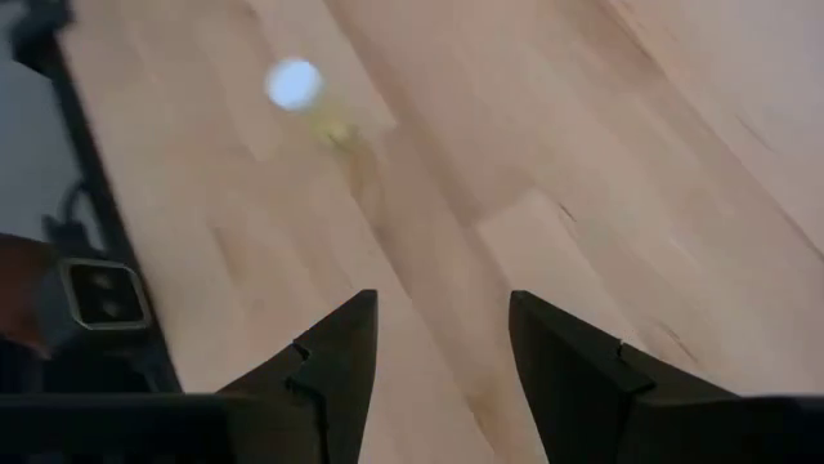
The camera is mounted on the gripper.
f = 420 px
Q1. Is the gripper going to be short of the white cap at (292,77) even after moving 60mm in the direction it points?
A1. Yes

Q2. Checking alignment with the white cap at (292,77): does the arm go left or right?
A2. Left

